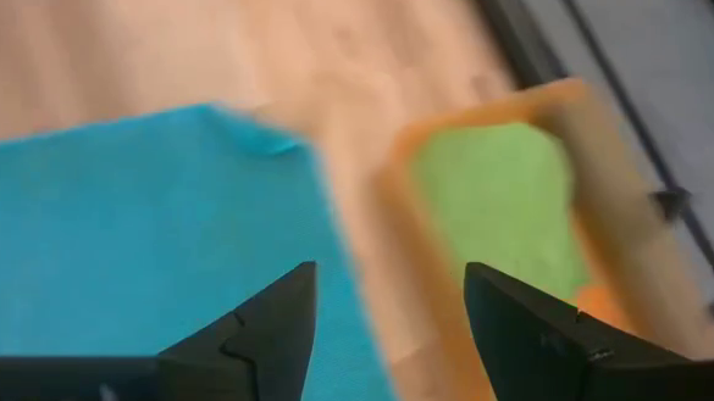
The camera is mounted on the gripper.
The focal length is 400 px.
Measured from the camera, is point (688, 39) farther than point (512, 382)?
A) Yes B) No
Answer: A) Yes
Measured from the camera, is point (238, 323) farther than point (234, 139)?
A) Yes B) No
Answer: B) No
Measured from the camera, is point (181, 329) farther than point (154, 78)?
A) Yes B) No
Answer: B) No
